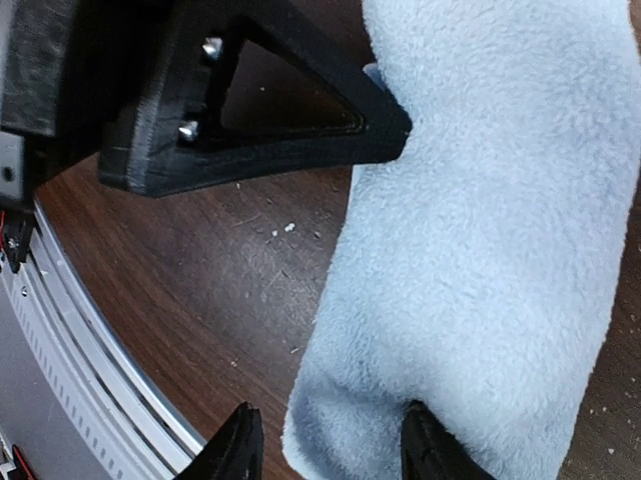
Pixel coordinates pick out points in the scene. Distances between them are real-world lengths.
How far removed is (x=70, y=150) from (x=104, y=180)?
1.5 cm

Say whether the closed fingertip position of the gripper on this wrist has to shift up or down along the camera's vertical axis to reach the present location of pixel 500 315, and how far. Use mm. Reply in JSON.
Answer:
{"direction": "up", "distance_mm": 34}

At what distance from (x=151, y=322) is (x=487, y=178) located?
0.18 metres

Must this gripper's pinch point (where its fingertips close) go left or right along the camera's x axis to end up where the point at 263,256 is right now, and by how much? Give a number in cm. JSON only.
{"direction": "left", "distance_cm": 2.8}

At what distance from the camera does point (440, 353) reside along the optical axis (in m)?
0.09

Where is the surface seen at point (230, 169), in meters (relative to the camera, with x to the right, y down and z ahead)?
(-0.025, -0.018, 0.087)

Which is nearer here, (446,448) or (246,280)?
(446,448)

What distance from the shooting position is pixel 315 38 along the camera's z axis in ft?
0.26

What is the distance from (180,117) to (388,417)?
105 mm

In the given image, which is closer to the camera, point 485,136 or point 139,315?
point 485,136

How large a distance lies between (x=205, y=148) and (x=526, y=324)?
3.83 inches

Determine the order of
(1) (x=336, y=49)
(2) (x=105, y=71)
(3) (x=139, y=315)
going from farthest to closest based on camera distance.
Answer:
1. (3) (x=139, y=315)
2. (1) (x=336, y=49)
3. (2) (x=105, y=71)

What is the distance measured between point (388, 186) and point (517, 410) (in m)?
0.08

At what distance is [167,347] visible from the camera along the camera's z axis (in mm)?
164

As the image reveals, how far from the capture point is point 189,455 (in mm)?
161

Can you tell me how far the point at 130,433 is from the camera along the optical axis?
0.18m

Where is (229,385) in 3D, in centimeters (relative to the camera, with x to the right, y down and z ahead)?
(-4.6, 7.1, 15.0)

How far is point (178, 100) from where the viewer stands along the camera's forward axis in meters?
0.07

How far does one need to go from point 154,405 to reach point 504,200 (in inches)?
8.08

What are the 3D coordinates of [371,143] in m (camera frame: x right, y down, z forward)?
(0.014, -0.029, 0.100)

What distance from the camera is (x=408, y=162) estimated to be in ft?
0.34

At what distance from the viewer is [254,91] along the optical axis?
0.480ft

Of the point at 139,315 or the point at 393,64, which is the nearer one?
the point at 393,64

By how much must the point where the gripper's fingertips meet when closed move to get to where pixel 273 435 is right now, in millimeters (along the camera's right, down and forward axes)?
(-26, 39, 49)

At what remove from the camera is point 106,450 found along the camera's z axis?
187 millimetres

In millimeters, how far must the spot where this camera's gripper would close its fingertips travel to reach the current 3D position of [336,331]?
31

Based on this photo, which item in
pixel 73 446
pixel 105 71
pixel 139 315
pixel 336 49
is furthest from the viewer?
pixel 73 446
